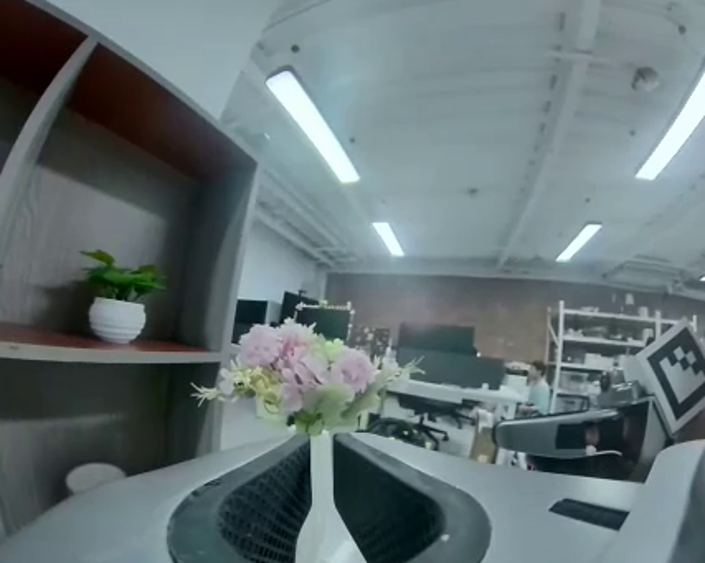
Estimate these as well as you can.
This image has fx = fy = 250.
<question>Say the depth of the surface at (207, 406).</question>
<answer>Maybe 0.8 feet.</answer>
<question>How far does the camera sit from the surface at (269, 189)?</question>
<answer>Looks like 10.0 feet.</answer>
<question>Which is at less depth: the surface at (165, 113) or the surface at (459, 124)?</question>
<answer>the surface at (165, 113)</answer>
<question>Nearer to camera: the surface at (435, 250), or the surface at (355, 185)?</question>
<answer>The surface at (355, 185) is nearer.</answer>
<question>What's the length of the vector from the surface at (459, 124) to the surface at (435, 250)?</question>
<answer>9.8 feet</answer>
